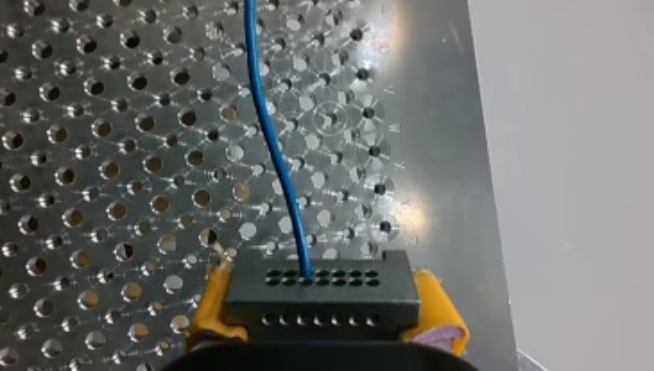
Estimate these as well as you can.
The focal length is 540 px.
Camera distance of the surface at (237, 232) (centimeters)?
around 26.7 cm
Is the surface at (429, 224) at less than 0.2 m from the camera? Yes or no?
no
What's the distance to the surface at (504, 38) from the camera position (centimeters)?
around 30.6 cm
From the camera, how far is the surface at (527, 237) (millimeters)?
around 308 mm
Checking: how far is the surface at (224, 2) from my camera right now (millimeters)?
around 268 mm
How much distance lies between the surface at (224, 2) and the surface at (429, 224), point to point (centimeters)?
around 15.2 cm
